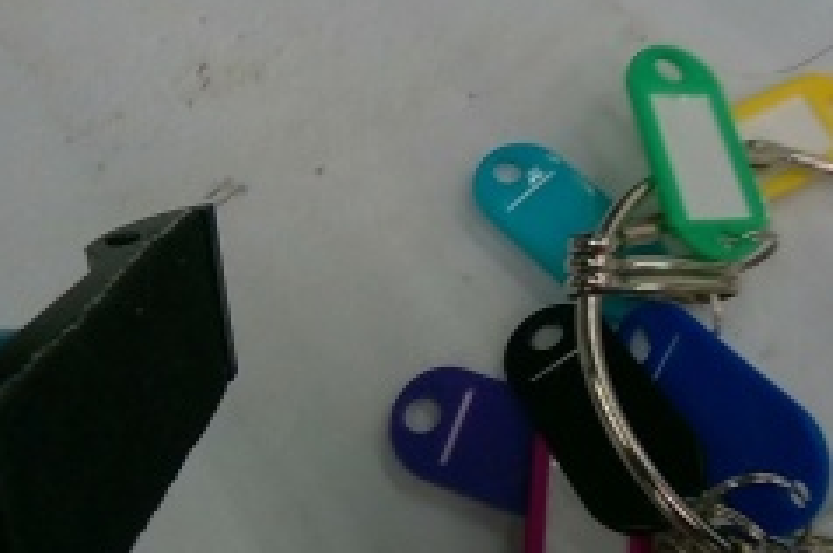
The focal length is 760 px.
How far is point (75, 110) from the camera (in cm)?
17.8
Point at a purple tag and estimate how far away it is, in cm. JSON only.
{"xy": [453, 421], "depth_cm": 14.0}
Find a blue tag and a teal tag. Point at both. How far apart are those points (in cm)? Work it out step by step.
Blue tag: pixel (726, 414), depth: about 12.5 cm
Teal tag: pixel (544, 204), depth: about 15.8 cm
Gap in the image plane: about 4.4 cm
Depth gap = 15.8 - 12.5 = 3.3 cm
Straight-line distance = sqrt(gap in the image plane^2 + depth gap^2) = sqrt(4.4^2 + 3.3^2) = 5.5 cm
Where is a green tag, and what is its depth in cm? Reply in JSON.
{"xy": [701, 152], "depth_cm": 14.8}
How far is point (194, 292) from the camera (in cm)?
8.5
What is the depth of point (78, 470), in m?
0.064
